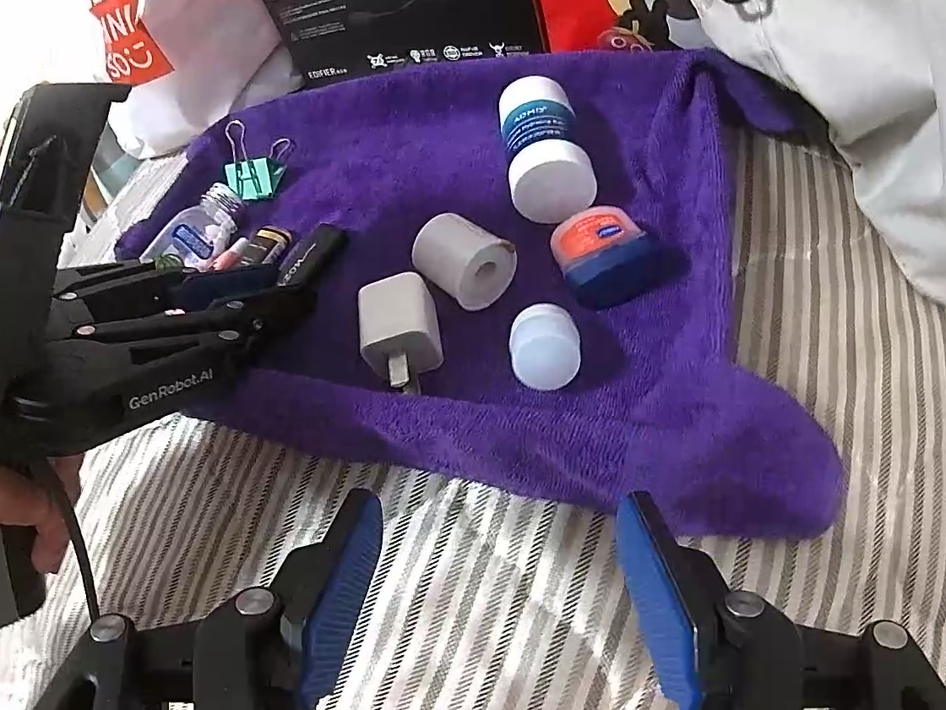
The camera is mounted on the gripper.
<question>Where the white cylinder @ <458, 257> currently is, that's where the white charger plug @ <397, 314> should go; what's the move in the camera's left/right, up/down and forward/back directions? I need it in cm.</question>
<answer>2.1 centimeters to the right, 2.2 centimeters up, 0.7 centimeters forward</answer>
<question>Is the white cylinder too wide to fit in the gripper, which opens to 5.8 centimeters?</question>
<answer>no</answer>
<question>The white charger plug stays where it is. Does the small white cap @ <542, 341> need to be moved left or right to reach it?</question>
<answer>left</answer>
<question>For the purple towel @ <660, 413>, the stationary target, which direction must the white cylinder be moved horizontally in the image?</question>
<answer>right</answer>
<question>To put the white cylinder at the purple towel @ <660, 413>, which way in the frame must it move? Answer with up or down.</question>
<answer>down</answer>
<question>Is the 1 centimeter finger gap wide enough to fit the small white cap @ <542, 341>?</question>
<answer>no</answer>
